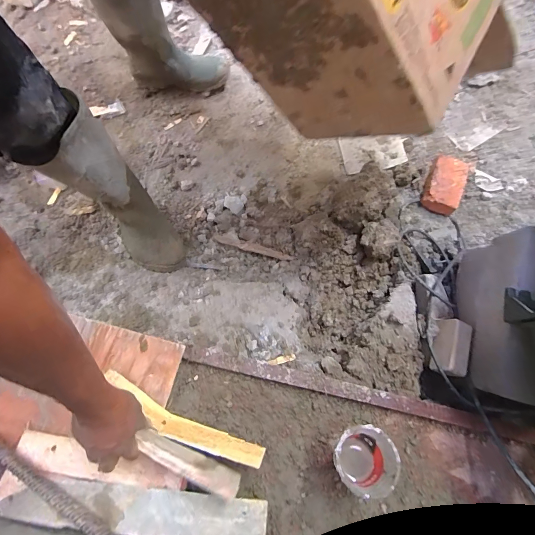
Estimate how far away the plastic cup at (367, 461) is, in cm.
54.4
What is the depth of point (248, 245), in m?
0.81
